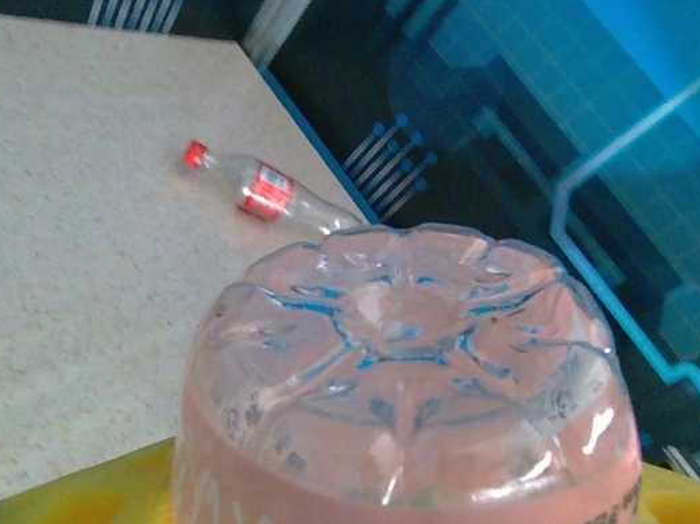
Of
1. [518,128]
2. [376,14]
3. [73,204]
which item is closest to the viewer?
[73,204]

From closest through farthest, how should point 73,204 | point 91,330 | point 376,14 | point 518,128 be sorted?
point 91,330 → point 73,204 → point 518,128 → point 376,14

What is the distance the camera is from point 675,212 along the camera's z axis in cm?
61.2

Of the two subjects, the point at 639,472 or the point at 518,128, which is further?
the point at 518,128

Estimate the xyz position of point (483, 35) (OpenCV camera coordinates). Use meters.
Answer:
(0.178, -0.301, 0.696)

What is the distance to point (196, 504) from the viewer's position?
0.06 meters

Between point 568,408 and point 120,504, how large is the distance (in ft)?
0.19

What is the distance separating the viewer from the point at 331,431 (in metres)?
0.06

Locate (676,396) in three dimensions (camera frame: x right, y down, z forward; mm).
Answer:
(427, 176, 659)

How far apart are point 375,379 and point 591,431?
26mm

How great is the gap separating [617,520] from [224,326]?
0.06 metres

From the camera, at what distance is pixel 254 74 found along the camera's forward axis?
86.4cm

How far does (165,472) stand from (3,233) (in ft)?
1.58

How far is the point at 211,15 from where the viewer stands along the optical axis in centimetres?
80.0

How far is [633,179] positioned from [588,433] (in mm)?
667

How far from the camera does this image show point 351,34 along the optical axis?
0.81m

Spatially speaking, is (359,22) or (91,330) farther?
(359,22)

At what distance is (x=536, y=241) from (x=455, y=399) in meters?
0.70

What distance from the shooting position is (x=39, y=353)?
427 millimetres

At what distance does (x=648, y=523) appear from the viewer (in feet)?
0.20

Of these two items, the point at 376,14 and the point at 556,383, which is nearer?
the point at 556,383

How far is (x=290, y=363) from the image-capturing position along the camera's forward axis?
2.67 inches

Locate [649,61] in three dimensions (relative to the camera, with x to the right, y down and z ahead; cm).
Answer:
(34.6, -23.2, 59.3)
